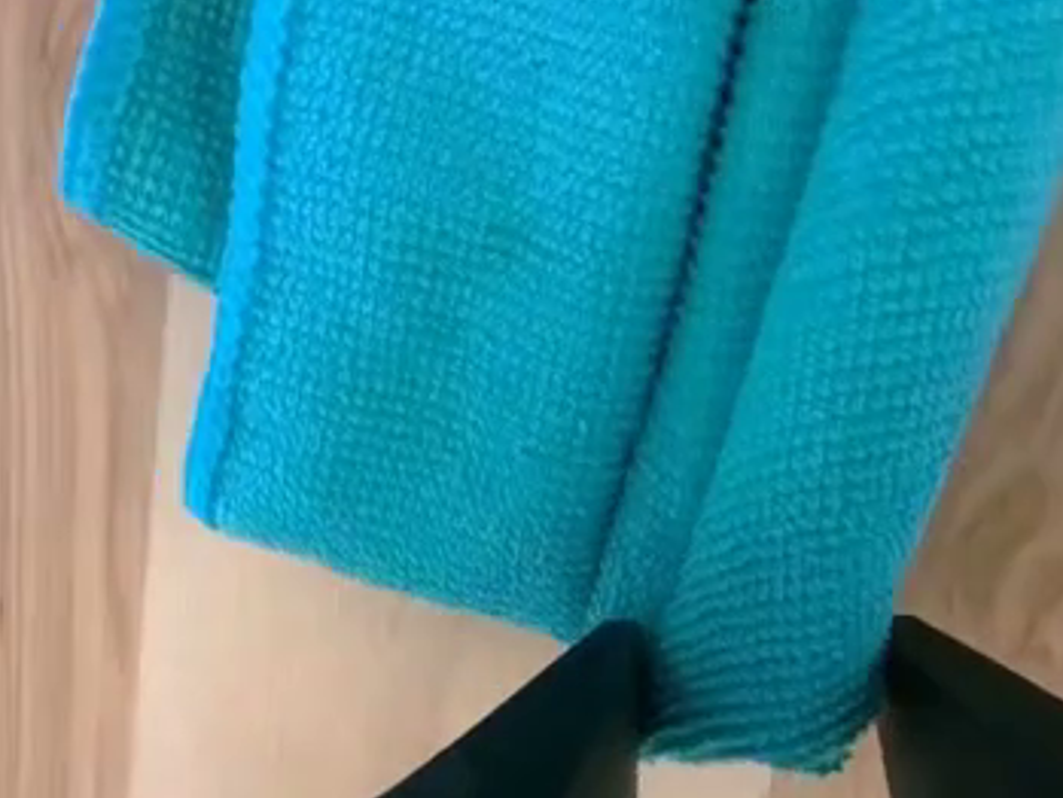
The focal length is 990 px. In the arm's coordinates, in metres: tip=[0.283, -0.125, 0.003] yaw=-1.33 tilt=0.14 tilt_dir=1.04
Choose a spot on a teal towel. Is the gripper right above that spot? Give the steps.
Teal towel: pixel (598, 190)
Going straight down, the gripper lands at: (748, 663)
Offset right in the picture ≈ -0.015 m
Offset up in the picture ≈ 0.050 m
Picture right, in the arm's axes = (cos(yaw), sin(yaw)) = (cos(-1.33), sin(-1.33)) = (0.238, -0.971)
Picture up, in the arm's axes = (-sin(yaw), cos(yaw)) = (0.971, 0.238)
Move = offset right × picture right + offset up × picture up = -0.015 × (0.238, -0.971) + 0.050 × (0.971, 0.238) = (0.045, 0.026) m
Target = tip + move = (0.283, -0.125) + (0.045, 0.026) = (0.328, -0.099) m
Distance to move = √(0.045² + 0.026²) = 0.052 m
Lined up (within 0.02 m)? 0.052 ≥ 0.02, so no
